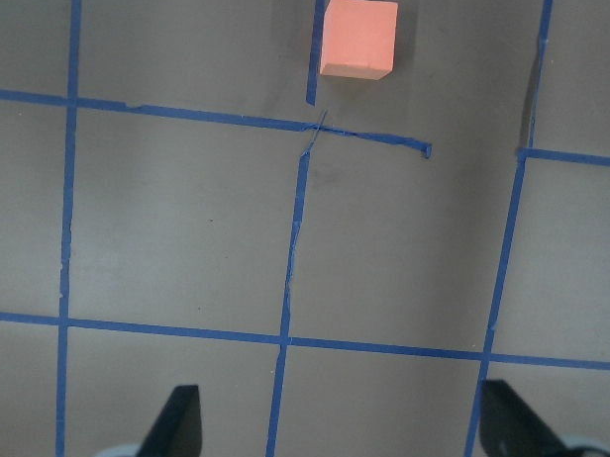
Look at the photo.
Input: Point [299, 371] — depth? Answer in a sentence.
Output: The camera sees point [299, 371] at a depth of 0.530 m.
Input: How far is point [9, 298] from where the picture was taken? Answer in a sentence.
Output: By my estimate, point [9, 298] is 0.500 m from the camera.
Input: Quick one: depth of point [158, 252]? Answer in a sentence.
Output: Looking through the camera, point [158, 252] is about 0.500 m away.
